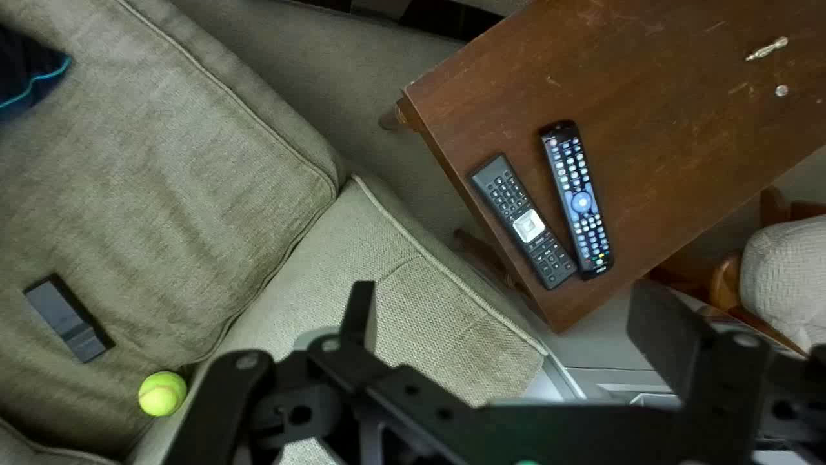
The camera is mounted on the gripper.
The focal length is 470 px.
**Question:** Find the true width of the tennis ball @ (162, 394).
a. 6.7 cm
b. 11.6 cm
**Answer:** a.

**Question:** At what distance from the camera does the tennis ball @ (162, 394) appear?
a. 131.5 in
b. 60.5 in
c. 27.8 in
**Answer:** c.

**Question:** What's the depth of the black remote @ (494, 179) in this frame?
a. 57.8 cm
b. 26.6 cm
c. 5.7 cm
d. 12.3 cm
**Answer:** a.

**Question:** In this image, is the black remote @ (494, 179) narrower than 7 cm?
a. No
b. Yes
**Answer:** b.

